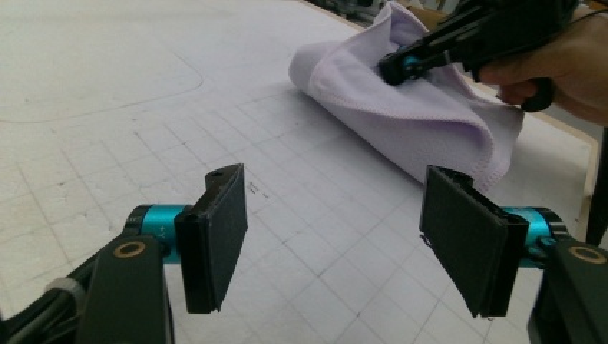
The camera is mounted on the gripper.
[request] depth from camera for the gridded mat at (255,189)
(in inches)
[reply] Approximately 7.1 in
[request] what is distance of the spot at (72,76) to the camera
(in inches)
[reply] Approximately 8.8 in
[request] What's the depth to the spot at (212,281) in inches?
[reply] Approximately 2.7 in
